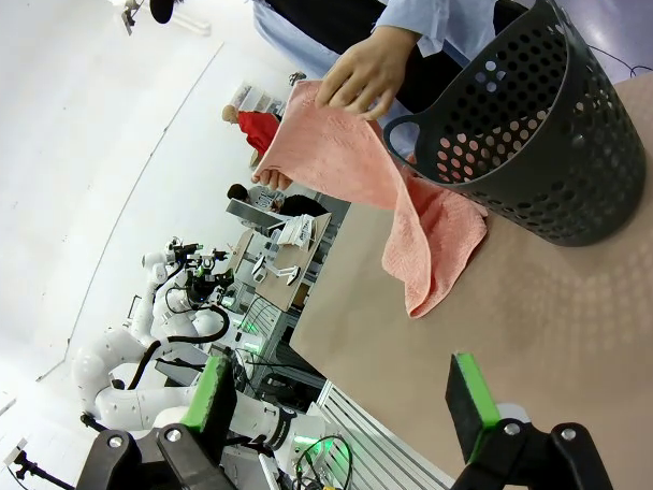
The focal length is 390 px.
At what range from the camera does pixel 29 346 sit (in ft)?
9.411

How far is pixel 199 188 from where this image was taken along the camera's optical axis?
352.0 centimetres

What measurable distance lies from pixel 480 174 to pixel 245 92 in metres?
3.627

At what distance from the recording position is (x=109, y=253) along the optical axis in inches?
126.59

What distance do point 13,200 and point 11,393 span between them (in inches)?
70.49

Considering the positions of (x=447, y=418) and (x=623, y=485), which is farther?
(x=447, y=418)

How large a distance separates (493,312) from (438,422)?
17.3 centimetres

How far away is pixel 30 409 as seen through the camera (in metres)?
2.457

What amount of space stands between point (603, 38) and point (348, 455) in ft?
7.785

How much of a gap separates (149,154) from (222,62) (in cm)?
118.4

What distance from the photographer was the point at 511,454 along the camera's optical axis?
81mm

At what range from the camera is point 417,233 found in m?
0.670

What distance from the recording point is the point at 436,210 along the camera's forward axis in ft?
2.456

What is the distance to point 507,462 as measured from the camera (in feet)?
0.257

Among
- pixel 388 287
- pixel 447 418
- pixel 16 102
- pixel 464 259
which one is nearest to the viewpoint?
pixel 447 418

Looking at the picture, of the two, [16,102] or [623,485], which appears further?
[16,102]

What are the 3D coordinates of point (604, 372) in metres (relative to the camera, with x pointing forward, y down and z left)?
(0.306, 0.127, -0.280)

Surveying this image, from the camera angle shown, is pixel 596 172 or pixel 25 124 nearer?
pixel 596 172

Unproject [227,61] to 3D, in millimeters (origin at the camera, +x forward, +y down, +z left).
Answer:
(3575, -1864, 1011)

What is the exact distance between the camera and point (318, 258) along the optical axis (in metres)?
2.096

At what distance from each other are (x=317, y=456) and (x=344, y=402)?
17.4 cm

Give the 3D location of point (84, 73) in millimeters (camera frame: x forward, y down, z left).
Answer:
(3026, -1684, 2368)

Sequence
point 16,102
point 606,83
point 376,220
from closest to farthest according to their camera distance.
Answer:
point 606,83, point 376,220, point 16,102
